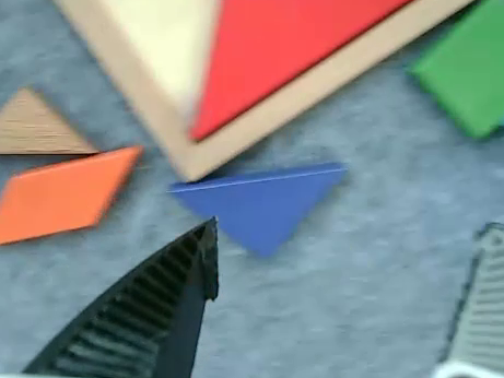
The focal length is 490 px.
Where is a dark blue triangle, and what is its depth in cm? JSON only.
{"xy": [261, 208], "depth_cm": 18.2}
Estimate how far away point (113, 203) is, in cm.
19.5
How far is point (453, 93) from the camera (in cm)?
16.6
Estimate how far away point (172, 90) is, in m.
0.178
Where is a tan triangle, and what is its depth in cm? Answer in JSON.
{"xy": [30, 125], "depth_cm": 17.8}
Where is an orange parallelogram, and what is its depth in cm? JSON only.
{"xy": [59, 196], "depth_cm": 18.5}
